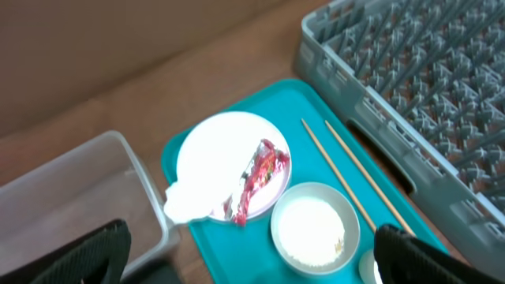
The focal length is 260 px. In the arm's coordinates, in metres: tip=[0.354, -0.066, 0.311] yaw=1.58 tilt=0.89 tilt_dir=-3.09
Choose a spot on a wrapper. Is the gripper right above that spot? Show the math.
Wrapper: at (271, 158)
Spot straight below the gripper: (262, 253)
Gap right in the picture: about 0.014 m
Gap up in the picture: about 0.138 m
Picture right, in the arm's axes = (cos(yaw), sin(yaw)) = (cos(1.58), sin(1.58)) = (-0.009, 1.000)
Picture up, in the arm's axes = (-sin(yaw), cos(yaw)) = (-1.000, -0.009)
Move = gap right * picture right + gap up * picture up = 0.014 * (-0.009, 1.000) + 0.138 * (-1.000, -0.009) = (-0.138, 0.013) m
New position = tip + move = (0.354, -0.066) + (-0.138, 0.013) = (0.216, -0.053) m
Length of the move = sqrt((-0.138)^2 + 0.013^2) = 0.139 m
Lined up (within 0.02 m)? 0.139 >= 0.02, so no
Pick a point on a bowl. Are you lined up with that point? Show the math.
Bowl: at (314, 190)
Spot straight below the gripper: (262, 253)
Gap right in the picture: about 0.078 m
Gap up in the picture: about 0.087 m
Picture right, in the arm's axes = (cos(yaw), sin(yaw)) = (cos(1.58), sin(1.58)) = (-0.009, 1.000)
Picture up, in the arm's axes = (-sin(yaw), cos(yaw)) = (-1.000, -0.009)
Move = gap right * picture right + gap up * picture up = 0.078 * (-0.009, 1.000) + 0.087 * (-1.000, -0.009) = (-0.088, 0.077) m
New position = tip + move = (0.354, -0.066) + (-0.088, 0.077) = (0.266, 0.011) m
Length of the move = sqrt((-0.088)^2 + 0.077^2) = 0.117 m
Lined up (within 0.02 m)? 0.117 >= 0.02, so no
